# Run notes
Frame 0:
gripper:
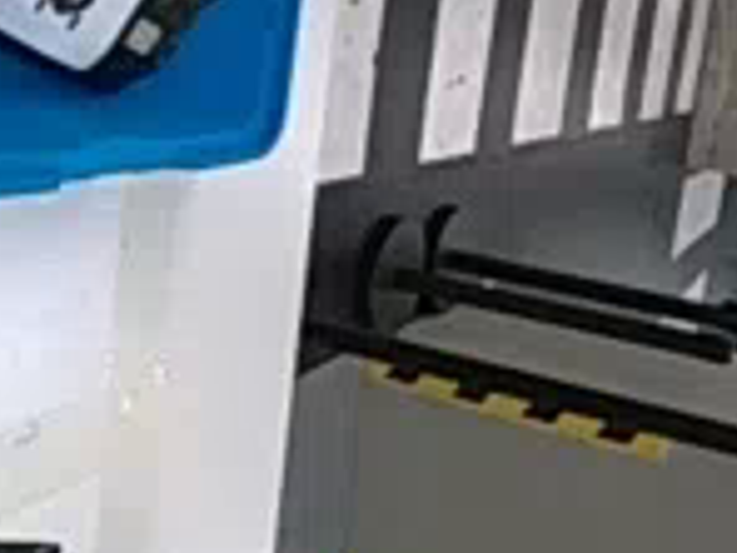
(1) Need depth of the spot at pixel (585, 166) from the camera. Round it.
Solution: Somewhere near 14 ft.
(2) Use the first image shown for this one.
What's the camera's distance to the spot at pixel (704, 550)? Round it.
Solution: It's 8 ft away.
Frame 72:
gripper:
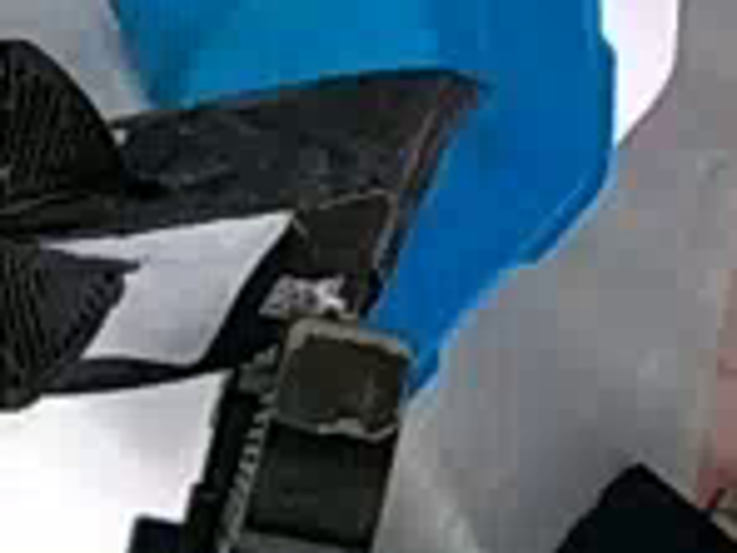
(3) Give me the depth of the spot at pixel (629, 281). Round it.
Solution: Roughly 11 ft from the viewpoint.
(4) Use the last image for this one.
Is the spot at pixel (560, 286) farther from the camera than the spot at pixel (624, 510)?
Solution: no
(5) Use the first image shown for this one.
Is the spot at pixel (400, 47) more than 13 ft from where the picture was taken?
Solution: no
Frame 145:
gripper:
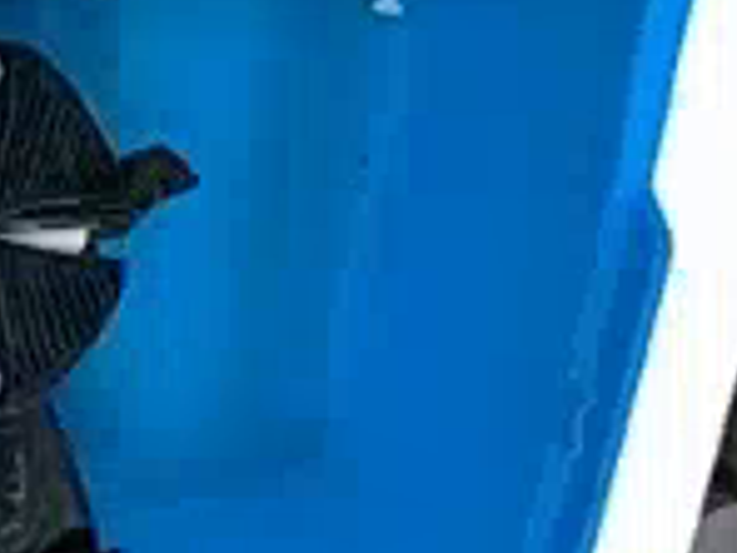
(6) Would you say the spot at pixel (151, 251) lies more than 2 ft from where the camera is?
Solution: no
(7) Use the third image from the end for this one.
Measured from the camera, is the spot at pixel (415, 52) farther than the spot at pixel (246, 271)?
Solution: yes
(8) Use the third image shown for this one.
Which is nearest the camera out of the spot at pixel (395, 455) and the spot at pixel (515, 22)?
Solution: That's the spot at pixel (515, 22).
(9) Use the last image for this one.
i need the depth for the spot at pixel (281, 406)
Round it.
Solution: Close to 1 ft.
